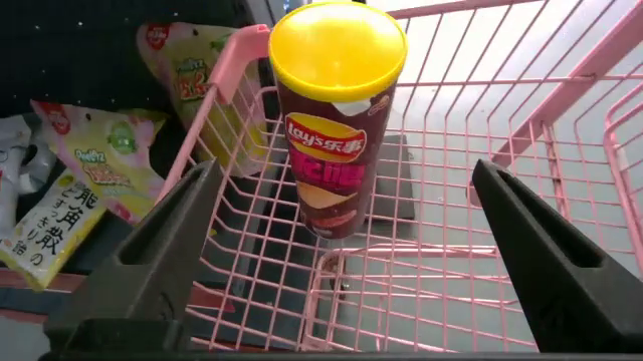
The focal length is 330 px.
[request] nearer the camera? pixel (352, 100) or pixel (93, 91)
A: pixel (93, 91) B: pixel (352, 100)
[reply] B
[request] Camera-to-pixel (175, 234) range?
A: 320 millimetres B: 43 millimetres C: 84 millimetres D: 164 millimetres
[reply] C
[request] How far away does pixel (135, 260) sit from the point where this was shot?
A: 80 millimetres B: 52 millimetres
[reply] A
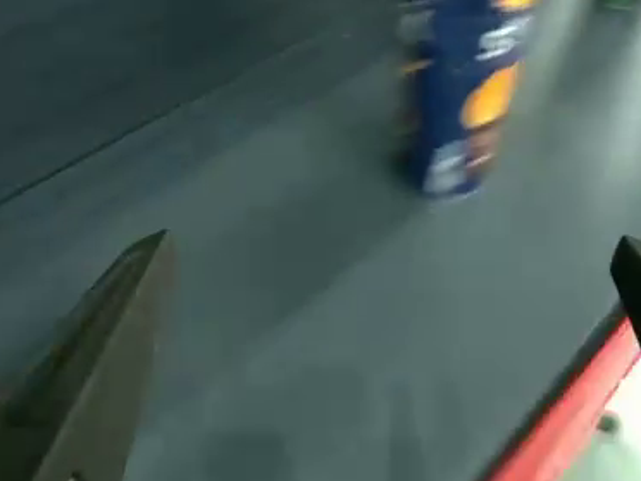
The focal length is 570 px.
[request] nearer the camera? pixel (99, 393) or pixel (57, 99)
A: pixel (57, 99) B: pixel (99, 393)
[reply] B
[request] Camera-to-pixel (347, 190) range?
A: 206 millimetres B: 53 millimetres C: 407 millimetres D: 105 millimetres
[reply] C
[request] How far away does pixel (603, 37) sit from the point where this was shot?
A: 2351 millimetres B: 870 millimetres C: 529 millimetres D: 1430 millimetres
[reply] C
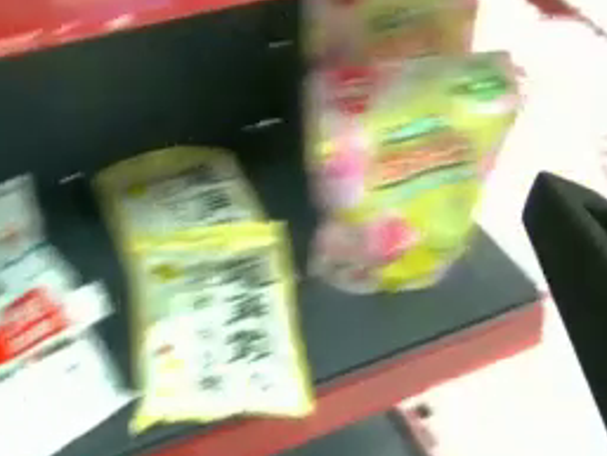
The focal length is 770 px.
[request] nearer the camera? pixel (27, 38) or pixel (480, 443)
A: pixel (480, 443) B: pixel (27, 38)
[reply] B
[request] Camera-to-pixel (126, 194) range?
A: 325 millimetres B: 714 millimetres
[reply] B
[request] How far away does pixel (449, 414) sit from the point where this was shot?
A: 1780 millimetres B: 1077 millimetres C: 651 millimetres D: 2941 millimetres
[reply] B
